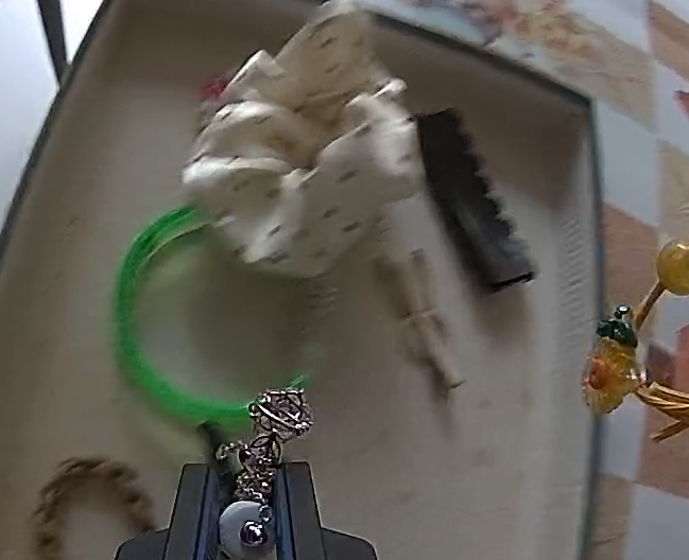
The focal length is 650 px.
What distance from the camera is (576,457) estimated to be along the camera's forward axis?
22.5cm

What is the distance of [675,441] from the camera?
10.72 inches

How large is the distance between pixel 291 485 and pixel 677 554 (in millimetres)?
233

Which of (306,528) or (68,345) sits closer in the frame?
(306,528)

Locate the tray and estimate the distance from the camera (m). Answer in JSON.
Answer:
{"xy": [72, 101], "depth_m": 0.209}

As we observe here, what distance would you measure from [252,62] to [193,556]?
183mm

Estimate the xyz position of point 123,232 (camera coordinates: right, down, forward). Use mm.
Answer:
(-78, -17, 224)

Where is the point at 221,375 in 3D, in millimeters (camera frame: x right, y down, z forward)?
(-41, 32, 216)

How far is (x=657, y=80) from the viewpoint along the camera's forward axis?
357 mm

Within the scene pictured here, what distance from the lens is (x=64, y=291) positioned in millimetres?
210

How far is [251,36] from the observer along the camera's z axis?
10.37 inches

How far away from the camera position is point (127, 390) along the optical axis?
20.5 centimetres

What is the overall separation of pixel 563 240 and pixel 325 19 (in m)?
0.140

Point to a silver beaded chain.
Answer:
(258, 493)

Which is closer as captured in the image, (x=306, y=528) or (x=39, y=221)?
(x=306, y=528)

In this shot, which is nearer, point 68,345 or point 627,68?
point 68,345

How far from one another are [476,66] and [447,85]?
16mm

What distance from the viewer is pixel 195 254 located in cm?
22.8

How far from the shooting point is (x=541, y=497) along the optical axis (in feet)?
0.776
